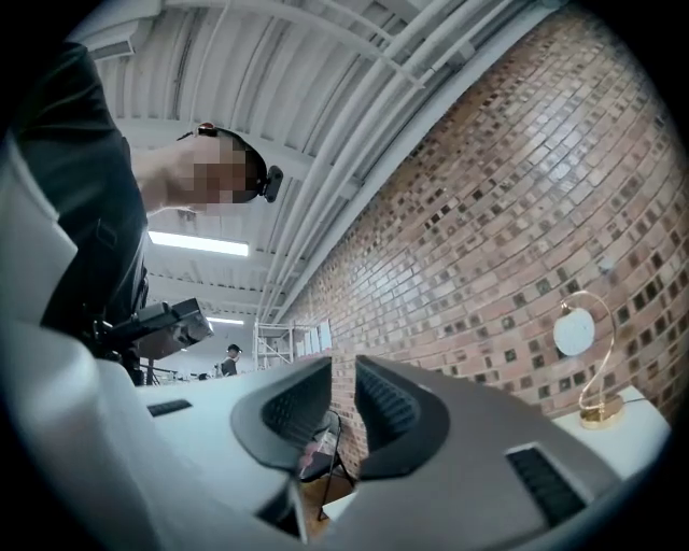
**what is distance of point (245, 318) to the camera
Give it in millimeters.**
~4190 millimeters

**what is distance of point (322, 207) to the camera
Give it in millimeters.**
~1496 millimeters

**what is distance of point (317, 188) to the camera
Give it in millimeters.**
~1615 millimeters

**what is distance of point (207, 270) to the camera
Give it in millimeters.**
~2764 millimeters

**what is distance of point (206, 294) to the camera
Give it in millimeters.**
~3110 millimeters

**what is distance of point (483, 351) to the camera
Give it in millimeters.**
~485 millimeters

